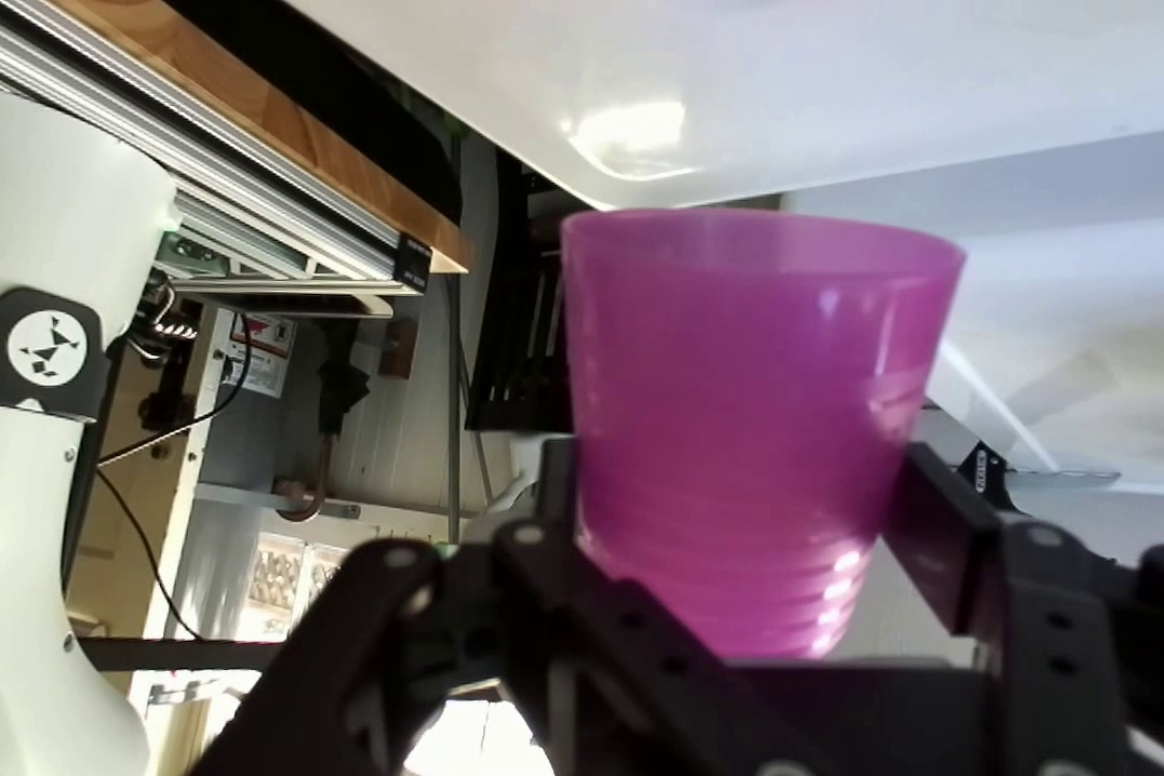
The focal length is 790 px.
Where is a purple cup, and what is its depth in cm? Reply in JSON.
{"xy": [752, 379], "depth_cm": 12.5}
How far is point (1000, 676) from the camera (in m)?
0.085
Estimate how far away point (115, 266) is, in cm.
42.7
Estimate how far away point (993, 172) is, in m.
0.263
